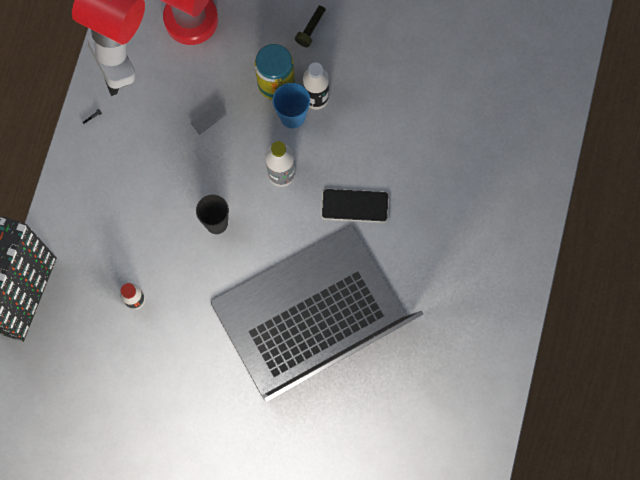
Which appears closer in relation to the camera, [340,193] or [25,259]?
[25,259]

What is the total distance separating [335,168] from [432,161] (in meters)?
0.211

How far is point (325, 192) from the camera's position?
8.826 ft

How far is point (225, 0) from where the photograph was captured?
9.232 ft

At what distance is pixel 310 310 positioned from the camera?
2.621 meters

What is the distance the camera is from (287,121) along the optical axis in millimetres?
2674

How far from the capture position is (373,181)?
2704mm

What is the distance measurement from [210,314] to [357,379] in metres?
0.338

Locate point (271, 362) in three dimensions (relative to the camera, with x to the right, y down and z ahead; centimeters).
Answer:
(-10.0, 25.4, 259.4)

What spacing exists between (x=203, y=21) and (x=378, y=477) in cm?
105.9

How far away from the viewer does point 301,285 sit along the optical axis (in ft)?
8.646

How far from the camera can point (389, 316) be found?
2617 mm

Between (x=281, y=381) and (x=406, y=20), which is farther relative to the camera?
(x=406, y=20)

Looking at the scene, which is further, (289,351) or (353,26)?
(353,26)

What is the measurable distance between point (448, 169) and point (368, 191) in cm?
18.1

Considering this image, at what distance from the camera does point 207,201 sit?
261.2 centimetres

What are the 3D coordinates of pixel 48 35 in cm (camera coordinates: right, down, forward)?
(-80.1, -60.4, 369.5)
